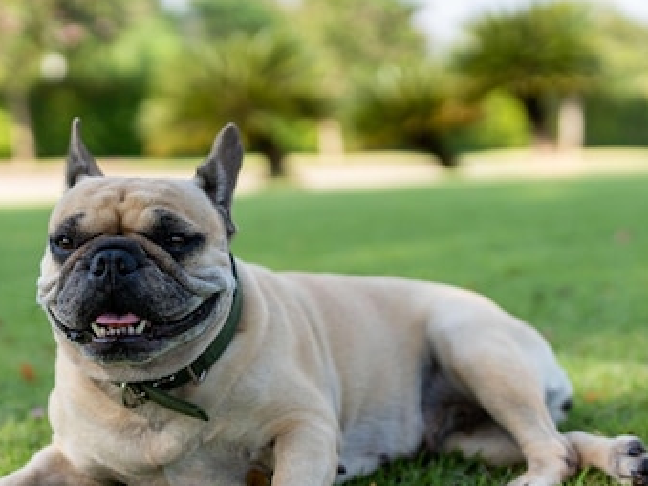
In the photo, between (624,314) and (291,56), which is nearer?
(624,314)

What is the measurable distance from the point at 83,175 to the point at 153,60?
32.5 m

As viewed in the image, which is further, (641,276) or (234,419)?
(641,276)

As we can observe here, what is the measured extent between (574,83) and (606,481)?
941 inches

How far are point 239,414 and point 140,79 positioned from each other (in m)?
30.5

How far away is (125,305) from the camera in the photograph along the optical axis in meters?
2.74

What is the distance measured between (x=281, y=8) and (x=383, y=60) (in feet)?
39.9

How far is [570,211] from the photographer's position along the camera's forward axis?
11712mm

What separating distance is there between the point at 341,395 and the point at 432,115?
800 inches

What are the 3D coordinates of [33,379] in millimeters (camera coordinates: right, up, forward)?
(-1310, -616, 4806)

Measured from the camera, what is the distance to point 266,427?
121 inches

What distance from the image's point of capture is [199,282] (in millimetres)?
2878

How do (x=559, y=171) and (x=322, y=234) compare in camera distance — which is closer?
(x=322, y=234)

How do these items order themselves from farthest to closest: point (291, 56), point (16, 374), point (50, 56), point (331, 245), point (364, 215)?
1. point (50, 56)
2. point (291, 56)
3. point (364, 215)
4. point (331, 245)
5. point (16, 374)

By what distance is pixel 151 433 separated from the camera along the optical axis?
9.85 ft

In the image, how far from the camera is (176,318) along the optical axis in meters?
2.82

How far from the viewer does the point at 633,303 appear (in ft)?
20.8

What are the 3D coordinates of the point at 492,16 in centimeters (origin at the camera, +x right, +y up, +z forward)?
(400, 539, 2557)

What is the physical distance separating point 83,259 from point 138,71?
31.1 metres

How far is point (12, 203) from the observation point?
16723 millimetres

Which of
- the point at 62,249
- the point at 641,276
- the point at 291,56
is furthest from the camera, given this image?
the point at 291,56

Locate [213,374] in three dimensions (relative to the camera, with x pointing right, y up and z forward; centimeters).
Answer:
(-32, -37, 304)

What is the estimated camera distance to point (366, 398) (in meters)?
3.60
